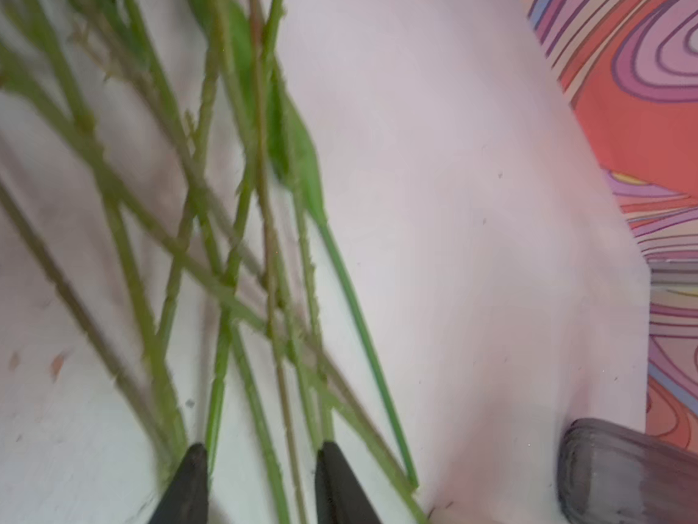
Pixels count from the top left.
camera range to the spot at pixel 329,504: 78 mm
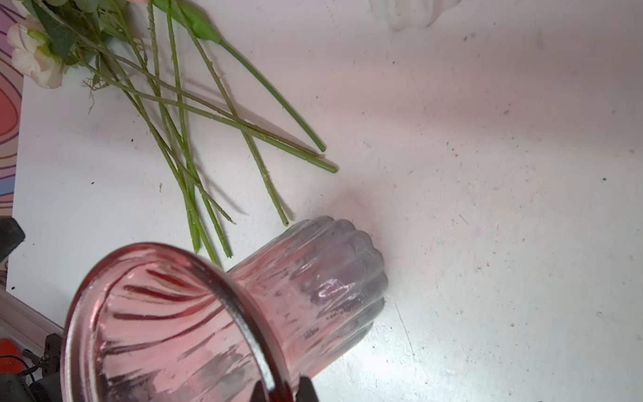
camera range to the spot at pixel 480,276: 262 mm
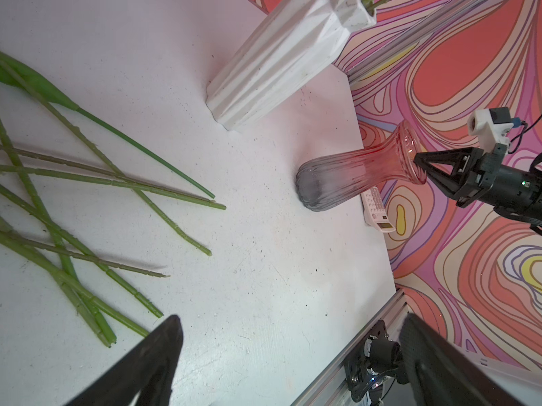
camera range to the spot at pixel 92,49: 272 mm
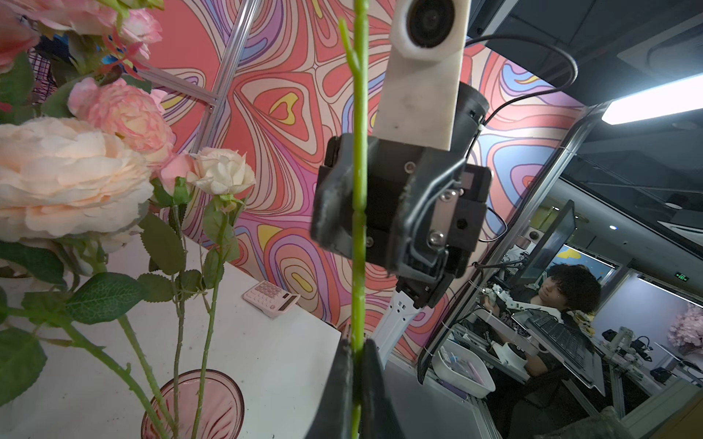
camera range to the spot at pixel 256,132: 830 mm
